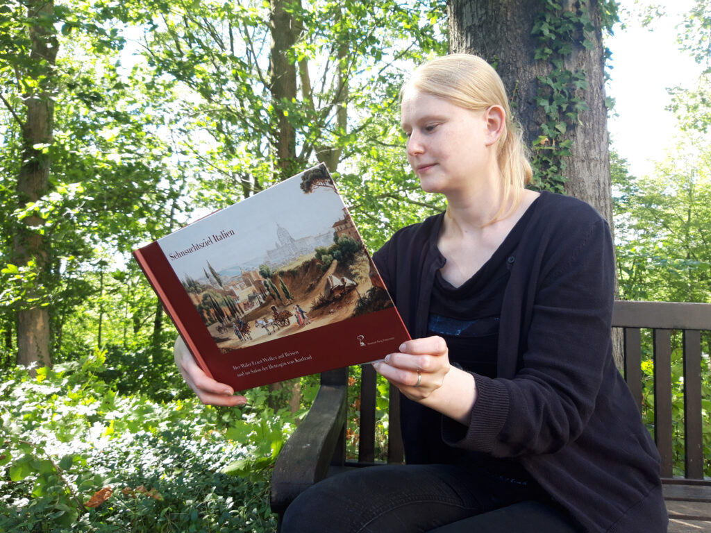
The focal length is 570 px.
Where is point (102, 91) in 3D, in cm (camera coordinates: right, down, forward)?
(-310, -215, 700)

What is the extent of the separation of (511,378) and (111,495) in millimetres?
2045

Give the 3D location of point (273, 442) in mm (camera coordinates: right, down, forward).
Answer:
(-398, 851, 2764)

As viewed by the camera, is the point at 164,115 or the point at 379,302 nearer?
the point at 379,302

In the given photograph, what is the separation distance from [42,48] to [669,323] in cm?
923

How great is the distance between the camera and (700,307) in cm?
232

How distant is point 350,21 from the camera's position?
6977mm

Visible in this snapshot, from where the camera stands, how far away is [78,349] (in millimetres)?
14844

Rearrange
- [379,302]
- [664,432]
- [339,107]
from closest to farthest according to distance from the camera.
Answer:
[379,302], [664,432], [339,107]

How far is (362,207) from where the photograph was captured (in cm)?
780

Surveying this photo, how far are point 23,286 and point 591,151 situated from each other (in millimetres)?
6447

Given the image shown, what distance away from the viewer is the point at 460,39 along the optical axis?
2.91 m

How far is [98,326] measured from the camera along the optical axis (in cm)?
1853

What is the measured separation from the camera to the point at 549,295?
1.42 metres

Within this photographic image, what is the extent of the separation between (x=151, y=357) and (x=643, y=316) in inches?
435

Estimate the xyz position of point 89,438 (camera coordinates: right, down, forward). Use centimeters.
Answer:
(-149, 97, 321)

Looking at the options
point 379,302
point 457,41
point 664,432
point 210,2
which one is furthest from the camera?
point 210,2

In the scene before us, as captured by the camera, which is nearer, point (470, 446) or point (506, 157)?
point (470, 446)

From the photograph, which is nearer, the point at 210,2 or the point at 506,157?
the point at 506,157

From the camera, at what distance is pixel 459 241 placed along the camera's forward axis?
1775mm

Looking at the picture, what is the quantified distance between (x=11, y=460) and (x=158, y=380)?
906 centimetres

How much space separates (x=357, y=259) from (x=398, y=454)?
5.39 ft

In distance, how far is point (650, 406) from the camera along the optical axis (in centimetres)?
353
